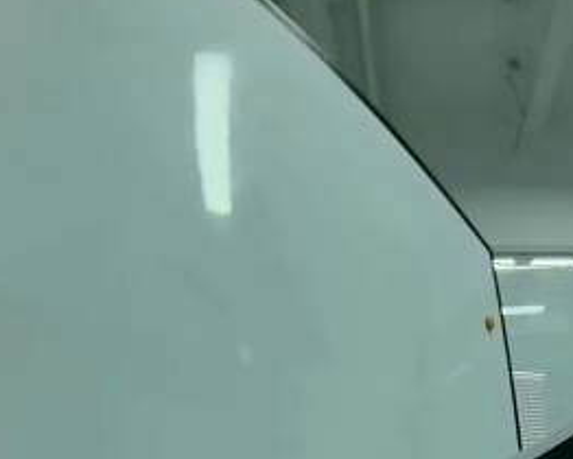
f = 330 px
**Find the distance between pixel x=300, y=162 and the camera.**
0.3 metres.

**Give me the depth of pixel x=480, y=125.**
2.4 metres.

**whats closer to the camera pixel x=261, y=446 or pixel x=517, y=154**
Pixel x=261, y=446.

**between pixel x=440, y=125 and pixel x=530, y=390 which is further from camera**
Pixel x=440, y=125.

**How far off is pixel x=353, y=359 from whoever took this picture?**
0.3 metres.

